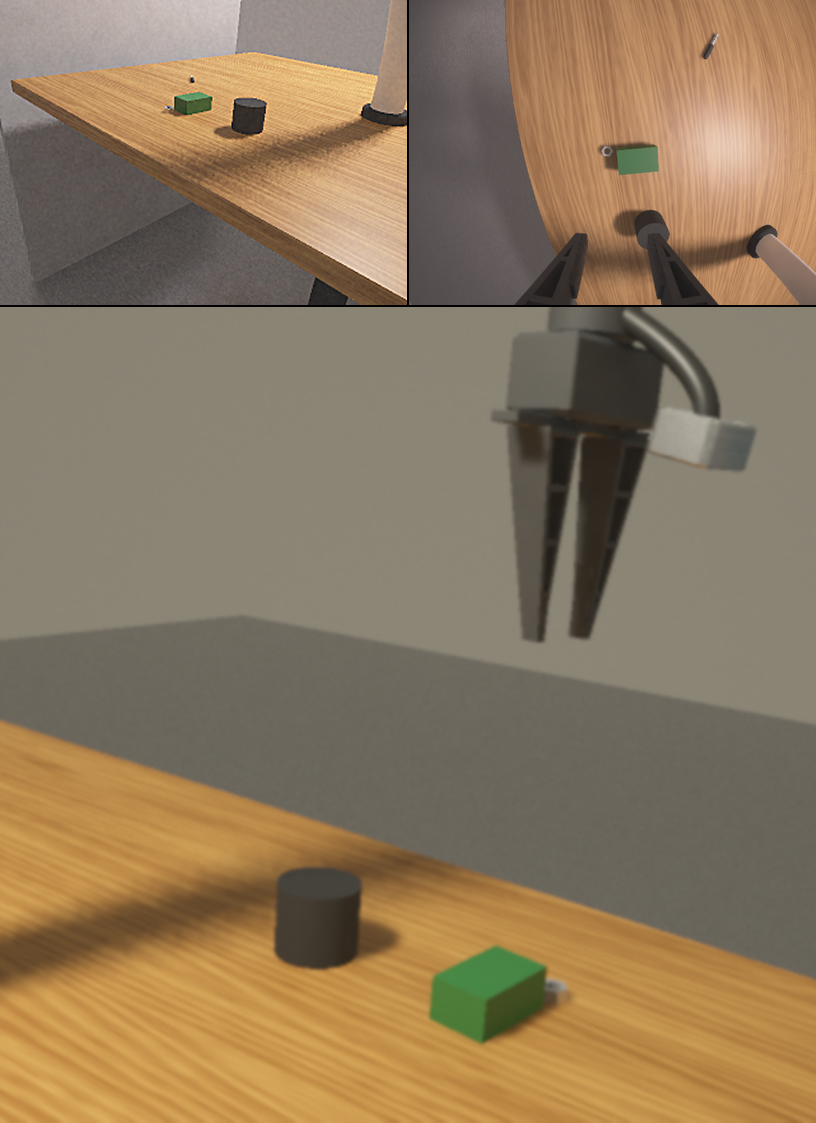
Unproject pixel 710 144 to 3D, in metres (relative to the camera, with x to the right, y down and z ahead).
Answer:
(0.175, -0.013, 0.327)

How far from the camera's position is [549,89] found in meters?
0.31

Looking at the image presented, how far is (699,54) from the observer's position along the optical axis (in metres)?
0.30

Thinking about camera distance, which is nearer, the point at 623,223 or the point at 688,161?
the point at 688,161

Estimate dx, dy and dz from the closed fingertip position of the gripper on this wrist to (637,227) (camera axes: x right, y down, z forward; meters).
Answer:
(0.039, 0.074, 0.208)

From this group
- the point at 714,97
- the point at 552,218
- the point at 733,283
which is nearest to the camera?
the point at 714,97

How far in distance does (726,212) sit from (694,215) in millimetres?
76

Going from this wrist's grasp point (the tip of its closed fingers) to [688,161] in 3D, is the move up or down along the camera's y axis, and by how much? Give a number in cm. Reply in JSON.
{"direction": "up", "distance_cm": 3.7}

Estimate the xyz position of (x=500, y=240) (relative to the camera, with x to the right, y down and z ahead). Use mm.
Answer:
(-793, 630, 1174)

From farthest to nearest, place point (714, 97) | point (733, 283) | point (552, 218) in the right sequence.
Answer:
point (733, 283), point (552, 218), point (714, 97)

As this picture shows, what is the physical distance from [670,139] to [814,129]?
16.16 inches

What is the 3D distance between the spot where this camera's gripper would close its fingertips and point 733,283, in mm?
534

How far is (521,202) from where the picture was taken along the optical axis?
1114 mm

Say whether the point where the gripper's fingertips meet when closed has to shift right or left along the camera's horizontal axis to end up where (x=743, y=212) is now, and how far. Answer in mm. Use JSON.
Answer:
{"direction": "right", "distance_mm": 280}

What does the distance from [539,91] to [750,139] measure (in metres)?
0.40

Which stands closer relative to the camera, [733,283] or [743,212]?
[743,212]

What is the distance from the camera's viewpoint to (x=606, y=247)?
0.36 m

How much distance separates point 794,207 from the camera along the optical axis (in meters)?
0.36

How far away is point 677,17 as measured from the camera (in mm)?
285

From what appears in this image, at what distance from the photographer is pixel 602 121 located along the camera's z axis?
32.0 centimetres

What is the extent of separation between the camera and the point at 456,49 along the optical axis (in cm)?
93.0

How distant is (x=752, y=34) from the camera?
28.5 cm

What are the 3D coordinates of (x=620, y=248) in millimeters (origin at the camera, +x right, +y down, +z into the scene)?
(15, 191, 365)

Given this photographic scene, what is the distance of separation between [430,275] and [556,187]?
2.66 meters

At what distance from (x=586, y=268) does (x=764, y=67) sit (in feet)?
1.84

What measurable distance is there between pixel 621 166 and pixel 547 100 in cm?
16.3

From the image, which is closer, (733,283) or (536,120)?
(536,120)
